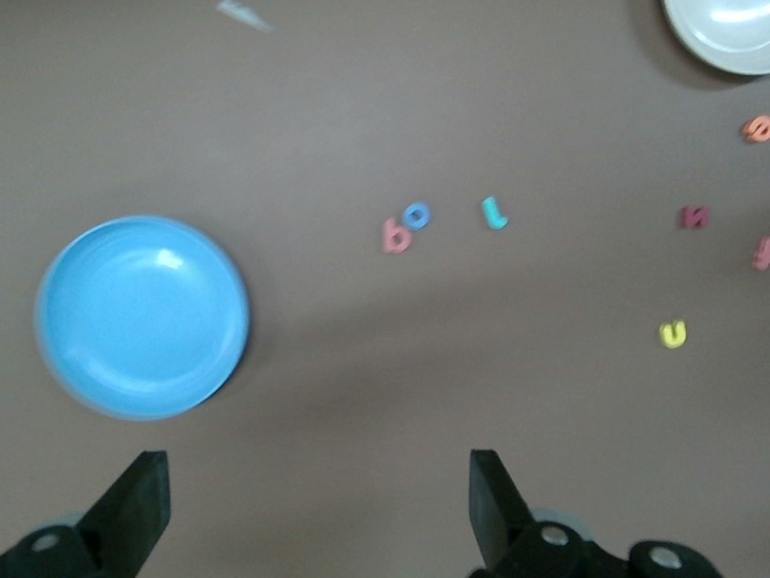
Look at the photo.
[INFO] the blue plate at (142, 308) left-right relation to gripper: left
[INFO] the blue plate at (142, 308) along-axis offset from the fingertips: 34.7 cm
